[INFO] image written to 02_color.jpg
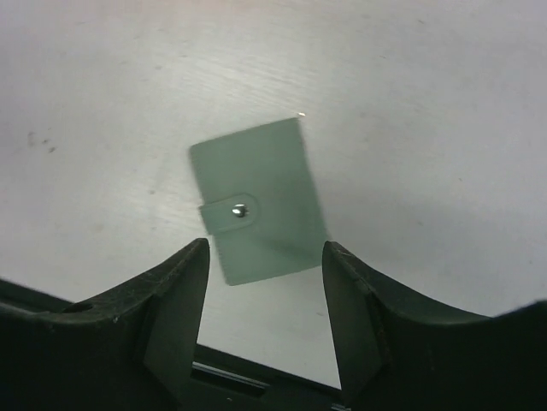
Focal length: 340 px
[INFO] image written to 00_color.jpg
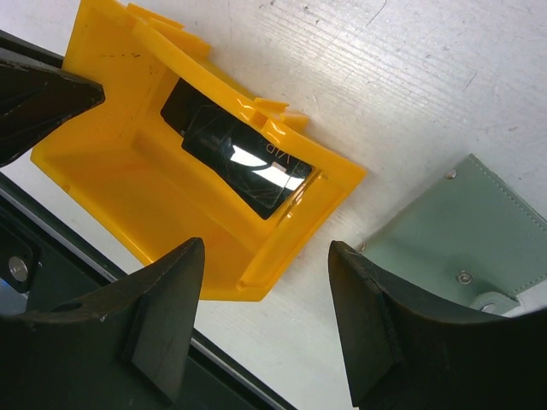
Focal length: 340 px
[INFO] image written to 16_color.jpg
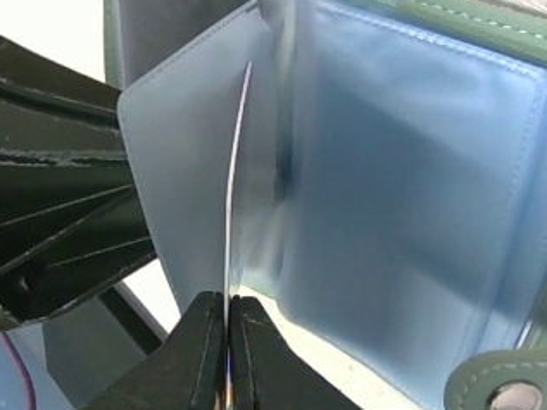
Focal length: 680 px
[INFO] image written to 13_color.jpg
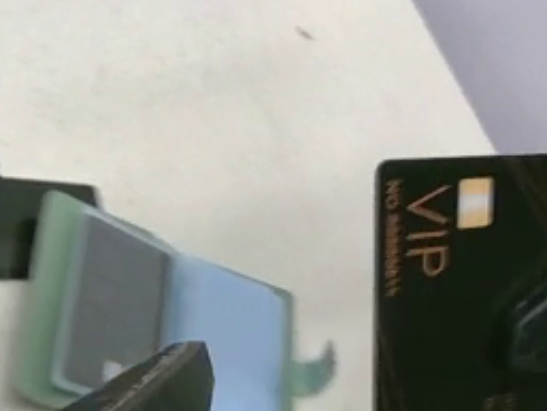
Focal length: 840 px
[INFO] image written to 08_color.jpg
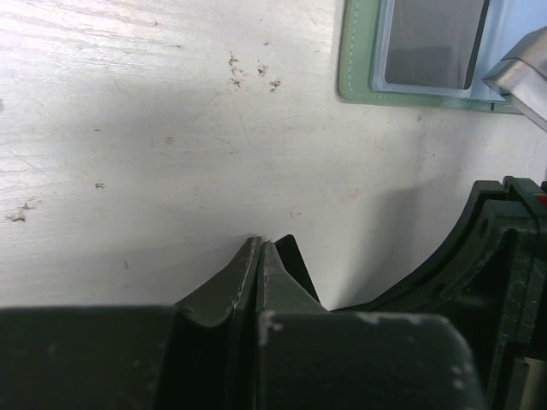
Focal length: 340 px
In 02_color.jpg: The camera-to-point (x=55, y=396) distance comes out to 1.9 inches.
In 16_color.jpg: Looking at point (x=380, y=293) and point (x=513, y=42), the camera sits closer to point (x=513, y=42).
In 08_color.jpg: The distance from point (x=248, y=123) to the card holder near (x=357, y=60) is 2.1 inches.
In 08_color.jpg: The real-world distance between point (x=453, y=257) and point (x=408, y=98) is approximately 3.0 inches.
